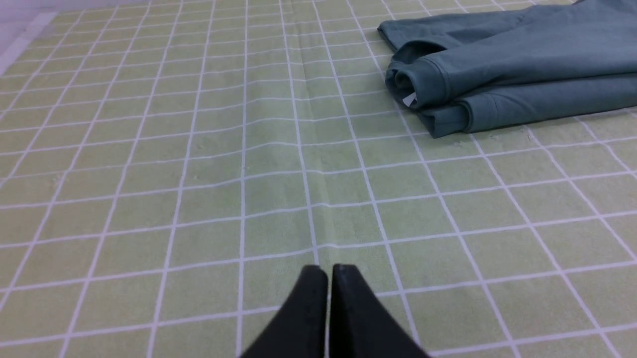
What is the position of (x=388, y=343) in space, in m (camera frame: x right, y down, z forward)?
(0.012, 0.028, 0.079)

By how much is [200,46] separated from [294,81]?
15.8cm

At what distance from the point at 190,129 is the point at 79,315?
0.195m

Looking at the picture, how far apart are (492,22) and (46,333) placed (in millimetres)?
469

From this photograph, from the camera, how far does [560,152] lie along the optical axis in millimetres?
354

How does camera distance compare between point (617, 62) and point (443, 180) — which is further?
point (617, 62)

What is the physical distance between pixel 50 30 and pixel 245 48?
0.991 feet

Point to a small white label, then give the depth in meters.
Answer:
(409, 100), 0.398 meters

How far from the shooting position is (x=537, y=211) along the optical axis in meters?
0.307

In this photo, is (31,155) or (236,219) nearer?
(236,219)

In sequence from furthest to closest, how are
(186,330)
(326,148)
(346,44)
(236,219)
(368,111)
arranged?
(346,44) → (368,111) → (326,148) → (236,219) → (186,330)

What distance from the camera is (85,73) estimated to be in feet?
1.682

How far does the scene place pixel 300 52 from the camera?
52.0 centimetres

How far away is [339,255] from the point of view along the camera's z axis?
0.935ft

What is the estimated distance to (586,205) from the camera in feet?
1.011

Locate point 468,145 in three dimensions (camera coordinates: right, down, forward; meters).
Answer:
(0.120, -0.032, 0.368)

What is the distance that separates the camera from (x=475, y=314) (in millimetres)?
249

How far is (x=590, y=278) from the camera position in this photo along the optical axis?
10.34 inches
